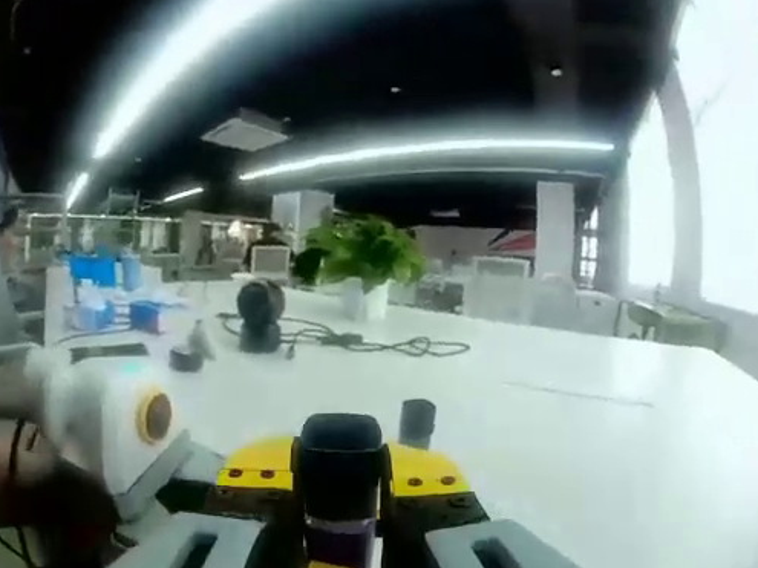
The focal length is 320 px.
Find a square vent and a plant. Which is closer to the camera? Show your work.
Square vent: at (250, 132), depth ≈ 330.1 cm
Plant: at (365, 247), depth ≈ 88.1 cm
Comparison: 88.1 < 330.1
Answer: plant
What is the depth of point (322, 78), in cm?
249.5
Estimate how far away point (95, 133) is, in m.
2.775
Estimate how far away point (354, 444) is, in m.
0.093
